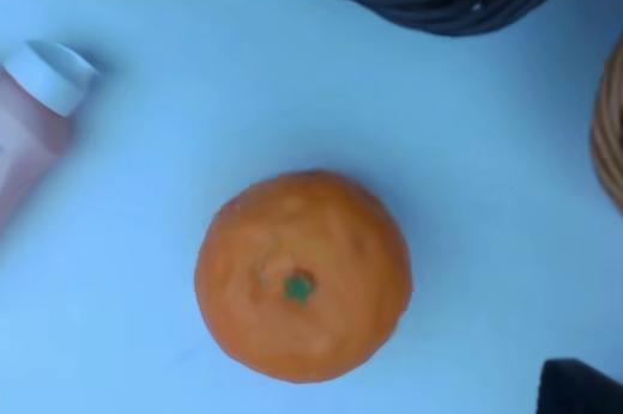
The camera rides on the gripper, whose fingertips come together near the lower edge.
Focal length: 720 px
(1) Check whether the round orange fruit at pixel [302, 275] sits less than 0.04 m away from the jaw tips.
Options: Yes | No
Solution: No
